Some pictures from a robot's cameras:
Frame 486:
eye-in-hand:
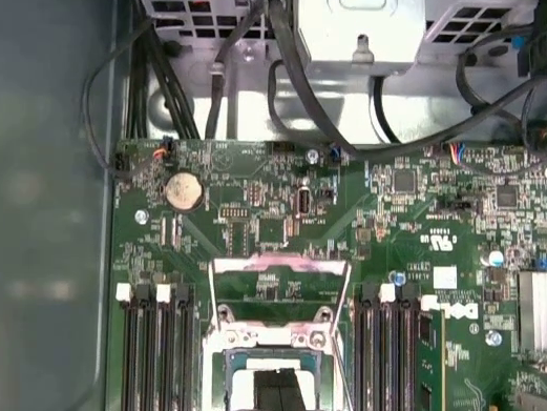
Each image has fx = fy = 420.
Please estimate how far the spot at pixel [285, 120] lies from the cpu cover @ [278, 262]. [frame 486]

Roughly 85 mm in a straight line.

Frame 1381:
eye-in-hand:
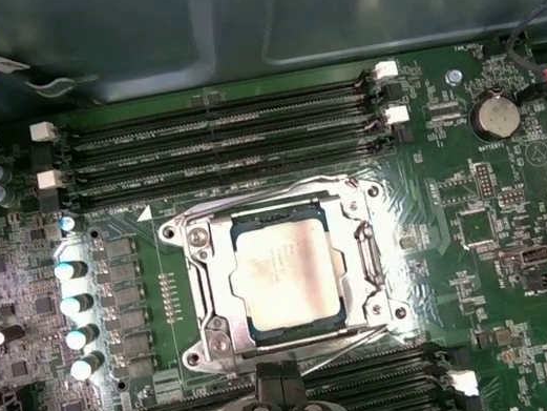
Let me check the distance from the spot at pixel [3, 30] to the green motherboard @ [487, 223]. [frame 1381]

Looks like 208 mm.

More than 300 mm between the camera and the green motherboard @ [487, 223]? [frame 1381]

No.

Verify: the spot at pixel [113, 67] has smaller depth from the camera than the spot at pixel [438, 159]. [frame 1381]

Yes.

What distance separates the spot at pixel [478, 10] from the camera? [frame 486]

It's roughly 220 mm from the lens.

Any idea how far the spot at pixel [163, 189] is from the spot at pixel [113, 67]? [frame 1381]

Somewhere around 53 mm.

